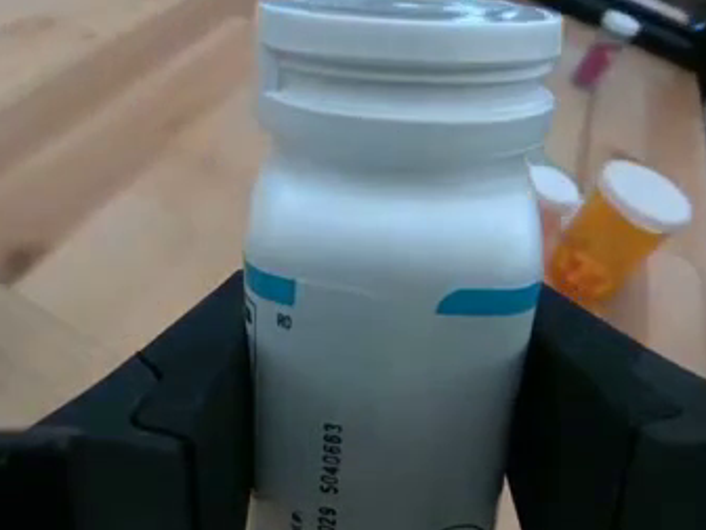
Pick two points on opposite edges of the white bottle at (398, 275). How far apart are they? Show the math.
Real size ≈ 3.3 cm
Endpoints: (247, 267), (539, 284)
Apparent size = √((539 − 247)² + (284 − 267)²) = 292 px
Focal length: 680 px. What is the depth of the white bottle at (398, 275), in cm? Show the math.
Distance = focal length × real size ÷ apparent size = 680 × 3.3 ÷ 292 = 7.7 cm
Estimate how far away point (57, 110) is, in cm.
35.5
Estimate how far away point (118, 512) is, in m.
0.044
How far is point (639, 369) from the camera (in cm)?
7.0
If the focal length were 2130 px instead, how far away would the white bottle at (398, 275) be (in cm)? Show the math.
Distance = focal length × real size ÷ apparent size = 2130 × 3.3 ÷ 292 = 24.1 cm
